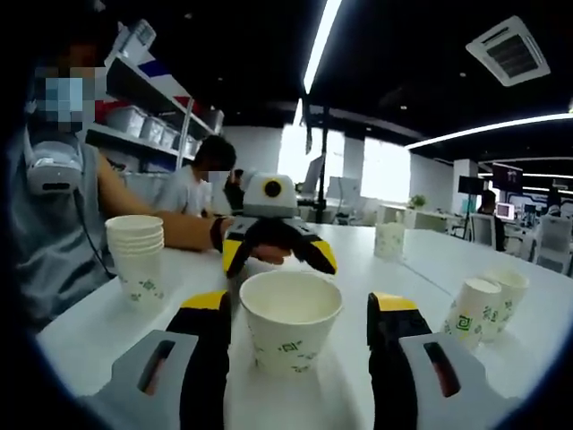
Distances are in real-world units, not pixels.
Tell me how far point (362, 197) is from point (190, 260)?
504.1 cm

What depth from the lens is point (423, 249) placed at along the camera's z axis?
1.739ft

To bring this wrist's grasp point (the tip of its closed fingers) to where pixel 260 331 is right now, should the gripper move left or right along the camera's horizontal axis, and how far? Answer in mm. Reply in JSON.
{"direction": "left", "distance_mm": 33}

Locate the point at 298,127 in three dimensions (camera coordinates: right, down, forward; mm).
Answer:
(94, -2213, 4788)

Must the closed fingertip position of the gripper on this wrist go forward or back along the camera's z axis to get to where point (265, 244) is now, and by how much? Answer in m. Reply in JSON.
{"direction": "forward", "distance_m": 0.143}

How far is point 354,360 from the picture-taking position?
0.132 meters

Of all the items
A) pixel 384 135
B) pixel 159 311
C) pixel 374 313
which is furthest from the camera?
pixel 384 135

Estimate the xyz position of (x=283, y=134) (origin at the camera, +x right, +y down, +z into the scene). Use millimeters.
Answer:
(-313, -2004, 4799)

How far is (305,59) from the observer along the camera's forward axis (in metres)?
2.169

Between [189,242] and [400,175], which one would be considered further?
[400,175]

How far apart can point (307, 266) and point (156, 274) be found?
286 mm

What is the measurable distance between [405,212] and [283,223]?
13.744 feet

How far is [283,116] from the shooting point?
4427 mm

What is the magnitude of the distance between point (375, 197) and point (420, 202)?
4.816ft

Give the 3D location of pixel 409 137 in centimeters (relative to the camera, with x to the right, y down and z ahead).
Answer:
(327.1, -206.7, 443.5)

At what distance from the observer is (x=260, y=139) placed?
4.781 meters

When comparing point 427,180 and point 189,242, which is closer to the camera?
point 189,242

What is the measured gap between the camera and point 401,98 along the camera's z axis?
2731 mm

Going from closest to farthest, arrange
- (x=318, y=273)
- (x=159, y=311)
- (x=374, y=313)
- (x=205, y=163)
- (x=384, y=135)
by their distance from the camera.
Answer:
(x=374, y=313) < (x=159, y=311) < (x=318, y=273) < (x=205, y=163) < (x=384, y=135)

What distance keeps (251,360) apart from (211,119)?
3.796m

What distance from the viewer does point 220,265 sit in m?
0.328

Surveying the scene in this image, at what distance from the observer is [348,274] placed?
345mm

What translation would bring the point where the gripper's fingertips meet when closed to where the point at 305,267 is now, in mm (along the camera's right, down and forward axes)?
(10, 61, 243)

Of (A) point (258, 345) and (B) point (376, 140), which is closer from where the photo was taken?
(A) point (258, 345)

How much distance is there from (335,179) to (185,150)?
3585 mm

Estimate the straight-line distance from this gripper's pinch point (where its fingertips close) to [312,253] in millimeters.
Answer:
78

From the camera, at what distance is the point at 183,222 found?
0.366 m
